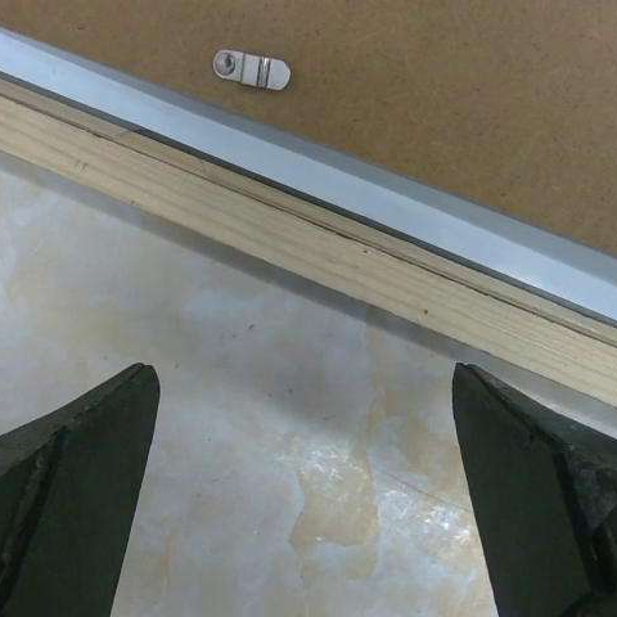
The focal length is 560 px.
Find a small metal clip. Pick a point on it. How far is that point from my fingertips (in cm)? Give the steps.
Where the fingertips would meet: at (303, 381), depth: about 14.9 cm
Small metal clip: at (261, 71), depth: about 15.6 cm
Ahead = object depth - fingertip depth = 15.6 - 14.9 = 0.7 cm
Right of the fingertips: about -1.2 cm
Down from the fingertips: about -8.6 cm
Total distance = sqrt(ahead^2 + right^2 + down^2) = sqrt(0.7^2 + (-1.2)^2 + (-8.6)^2) = 8.7 cm
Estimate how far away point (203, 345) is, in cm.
18.3
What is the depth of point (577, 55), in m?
0.144
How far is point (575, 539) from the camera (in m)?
0.082
